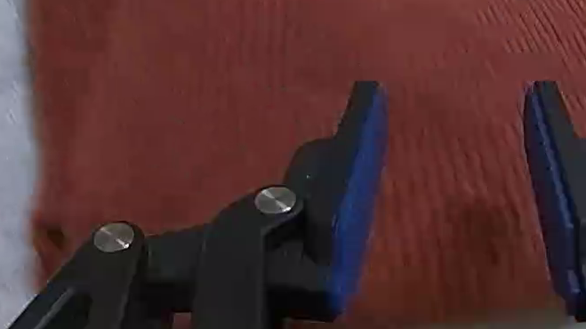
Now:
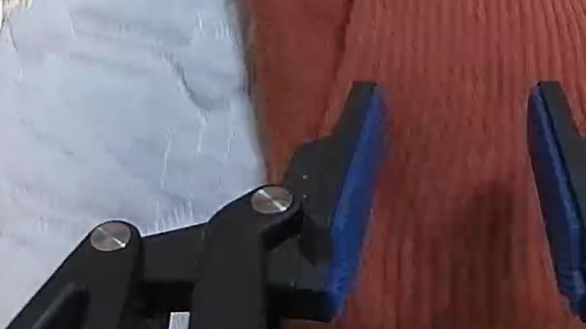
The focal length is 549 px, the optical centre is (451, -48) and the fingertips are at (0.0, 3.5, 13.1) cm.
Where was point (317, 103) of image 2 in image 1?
[87, 86]
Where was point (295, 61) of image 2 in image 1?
[68, 41]
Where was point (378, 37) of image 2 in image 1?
[153, 13]
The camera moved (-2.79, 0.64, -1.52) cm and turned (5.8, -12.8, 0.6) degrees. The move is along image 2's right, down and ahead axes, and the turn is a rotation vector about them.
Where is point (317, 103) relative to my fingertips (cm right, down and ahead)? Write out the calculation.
In image 1: (87, 86)
Lens distortion: too large to triangulate
Depth by eye ≈ 14.0 cm
Right of the camera ≈ -3.6 cm
Down from the camera ≈ 4.0 cm
From the fingertips = (right, down, depth) − fingertips = (-3.6, 4.0, 14.0) − (0.0, 3.5, 13.1) = (-3.6, 0.5, 0.9) cm
Between the fingers? maybe
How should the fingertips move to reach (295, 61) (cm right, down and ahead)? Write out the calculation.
In image 1: (68, 41)
Lens distortion: too large to triangulate
Depth by eye ≈ 14.7 cm
Right of the camera = (x − centre x) × depth ÷ focal length = (295 − 451) × 14.7 ÷ 549 = -4.2 cm
Down from the camera = (y − centre y) × depth ÷ focal length = (61 − (-48)) × 14.7 ÷ 549 = 2.9 cm
From the fingertips = (right, down, depth) − fingertips = (-4.2, 2.9, 14.7) − (0.0, 3.5, 13.1) = (-4.2, -0.6, 1.6) cm
Between the fingers? no
